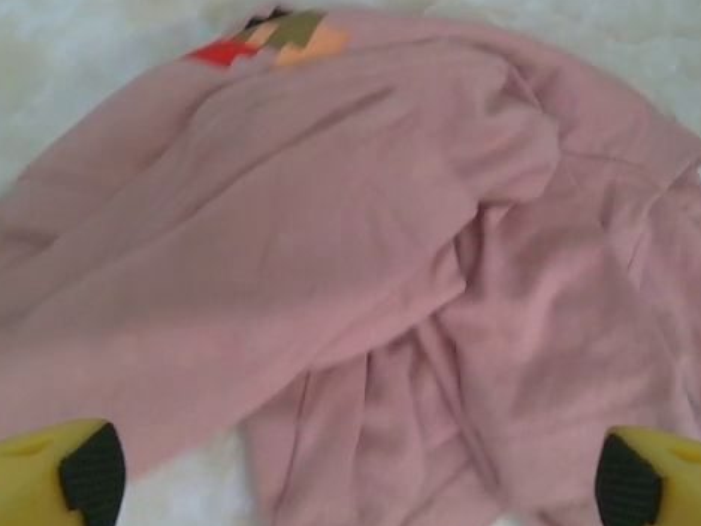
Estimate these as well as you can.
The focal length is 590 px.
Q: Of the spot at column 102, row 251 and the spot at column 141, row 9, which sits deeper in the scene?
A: spot at column 141, row 9
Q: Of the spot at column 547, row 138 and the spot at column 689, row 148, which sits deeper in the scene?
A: spot at column 689, row 148
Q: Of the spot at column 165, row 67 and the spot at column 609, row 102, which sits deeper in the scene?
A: spot at column 609, row 102
